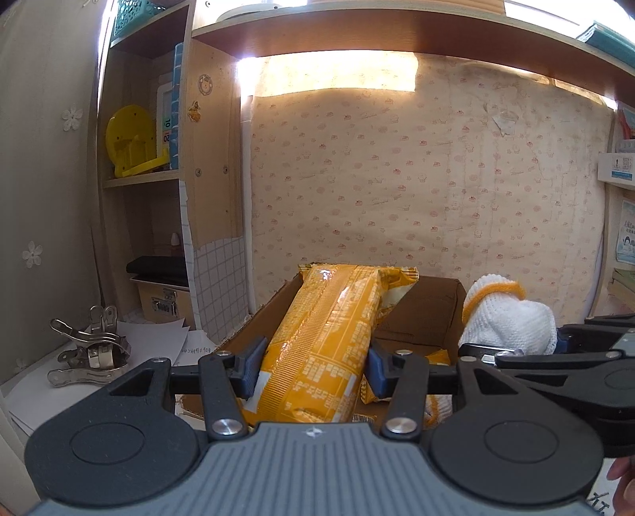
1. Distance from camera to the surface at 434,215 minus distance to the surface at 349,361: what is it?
approximately 25.4 cm
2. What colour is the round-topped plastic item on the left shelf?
yellow
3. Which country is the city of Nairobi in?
Nairobi is in Kenya.
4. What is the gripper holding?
a shiny packet
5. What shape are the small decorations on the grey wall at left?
flower-shaped
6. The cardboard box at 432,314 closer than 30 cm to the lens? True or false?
false
